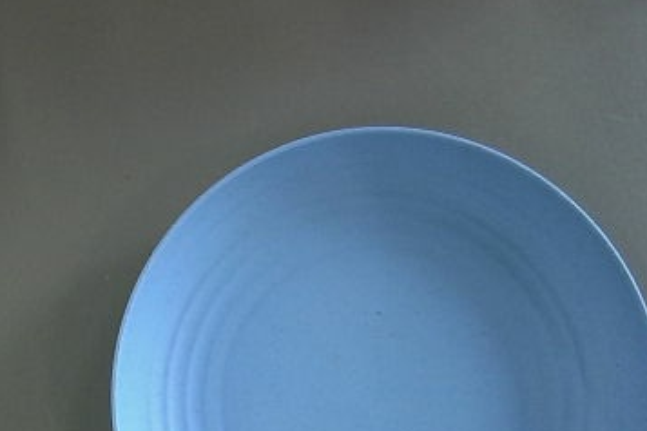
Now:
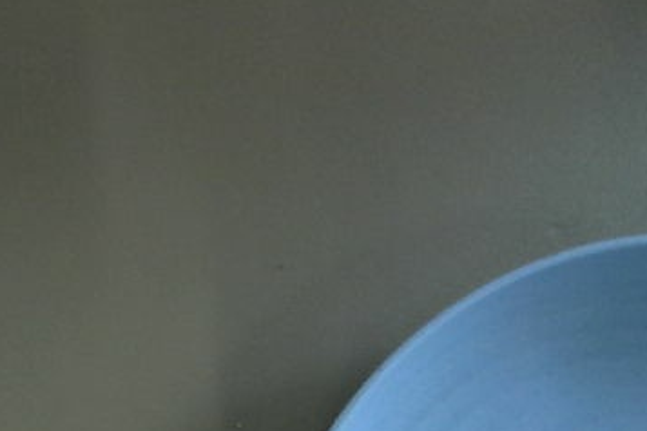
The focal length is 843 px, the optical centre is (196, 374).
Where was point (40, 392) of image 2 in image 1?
out of view
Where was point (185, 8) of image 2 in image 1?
[58, 20]
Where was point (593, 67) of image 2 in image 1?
[323, 35]
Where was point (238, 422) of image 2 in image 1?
[107, 275]
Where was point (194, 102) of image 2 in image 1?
[67, 78]
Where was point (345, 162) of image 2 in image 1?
[166, 108]
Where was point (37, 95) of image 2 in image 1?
out of view
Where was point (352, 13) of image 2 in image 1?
[165, 14]
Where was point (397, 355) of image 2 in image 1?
[188, 215]
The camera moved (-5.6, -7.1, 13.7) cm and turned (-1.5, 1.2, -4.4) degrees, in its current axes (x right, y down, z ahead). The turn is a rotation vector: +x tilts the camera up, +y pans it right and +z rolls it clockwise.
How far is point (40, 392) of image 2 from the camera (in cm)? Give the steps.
Match in image 1: out of view, so can't triangulate
Depth ≈ 23.9 cm
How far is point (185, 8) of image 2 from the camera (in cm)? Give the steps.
Match in image 1: (58, 20)
Lens distortion: small
Corrected for the turn = (58, 20) rotated by (1.5, -1.2, 4.4) degrees = (67, -18)
Disparity in x = 67 - 185 = -118 px
Pixels from centre = 67 - 196 = -129 px
Depth = (focal length × move right - pixels from centre × move ahead) / disparity = (843 × (-5.6) - (-129) × 13.7) / (-118) = (-4720.8 - (-1767.3)) / (-118) = -2953.5 / (-118) = 25.0 cm
